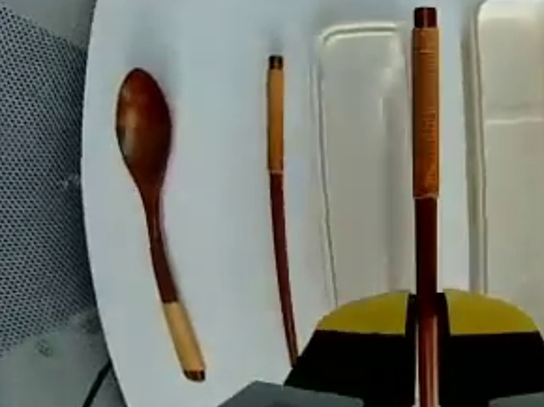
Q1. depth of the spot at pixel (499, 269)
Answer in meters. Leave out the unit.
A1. 0.184

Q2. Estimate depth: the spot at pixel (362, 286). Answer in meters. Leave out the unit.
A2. 0.211

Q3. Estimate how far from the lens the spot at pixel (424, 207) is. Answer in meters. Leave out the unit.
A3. 0.116

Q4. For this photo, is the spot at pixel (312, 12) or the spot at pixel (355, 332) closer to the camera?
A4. spot at pixel (355, 332)

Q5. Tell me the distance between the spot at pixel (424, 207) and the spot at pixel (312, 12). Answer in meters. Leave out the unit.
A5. 0.143

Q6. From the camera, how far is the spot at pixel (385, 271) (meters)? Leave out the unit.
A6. 0.207

